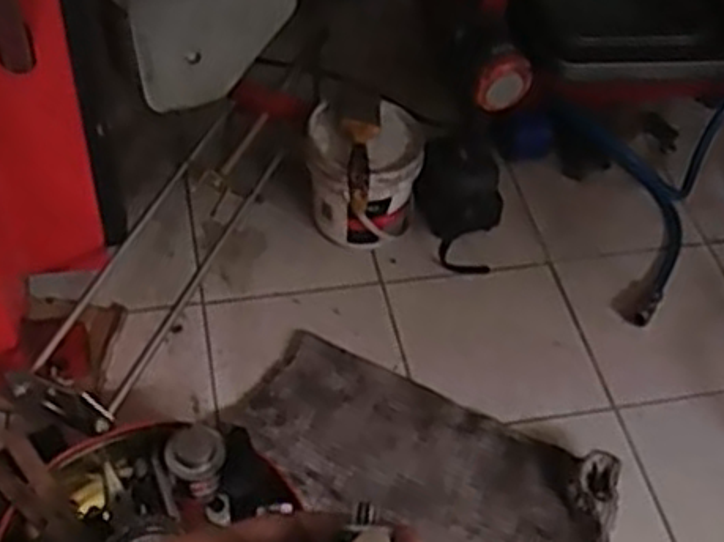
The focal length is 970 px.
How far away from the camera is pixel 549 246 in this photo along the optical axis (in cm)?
112.4

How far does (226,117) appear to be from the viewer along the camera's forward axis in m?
1.123

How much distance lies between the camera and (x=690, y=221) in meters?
1.164

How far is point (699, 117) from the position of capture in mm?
1294

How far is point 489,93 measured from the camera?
0.954 metres

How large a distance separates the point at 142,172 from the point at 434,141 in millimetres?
367

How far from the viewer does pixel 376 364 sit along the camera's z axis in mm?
984

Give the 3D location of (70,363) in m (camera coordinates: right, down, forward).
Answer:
(-0.285, 0.090, 0.943)

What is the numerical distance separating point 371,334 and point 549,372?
191mm

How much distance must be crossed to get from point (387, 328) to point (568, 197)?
306 millimetres

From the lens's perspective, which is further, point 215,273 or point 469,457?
point 215,273

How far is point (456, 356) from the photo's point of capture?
3.353 ft

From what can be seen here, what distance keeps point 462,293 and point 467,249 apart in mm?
59

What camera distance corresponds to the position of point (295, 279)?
3.491ft

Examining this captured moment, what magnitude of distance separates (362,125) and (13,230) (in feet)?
1.218

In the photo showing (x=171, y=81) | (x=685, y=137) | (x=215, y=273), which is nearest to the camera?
(x=171, y=81)

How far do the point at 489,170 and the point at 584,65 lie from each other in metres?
0.170

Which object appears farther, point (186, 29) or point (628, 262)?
point (628, 262)

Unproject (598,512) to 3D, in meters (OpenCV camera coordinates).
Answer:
(0.218, 0.223, 0.892)

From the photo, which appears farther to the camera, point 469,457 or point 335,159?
point 335,159

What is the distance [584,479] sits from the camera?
2.887 ft

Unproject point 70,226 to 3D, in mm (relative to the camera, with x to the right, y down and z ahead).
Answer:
(-303, -47, 1001)

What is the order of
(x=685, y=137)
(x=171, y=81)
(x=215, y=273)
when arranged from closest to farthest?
(x=171, y=81) < (x=215, y=273) < (x=685, y=137)
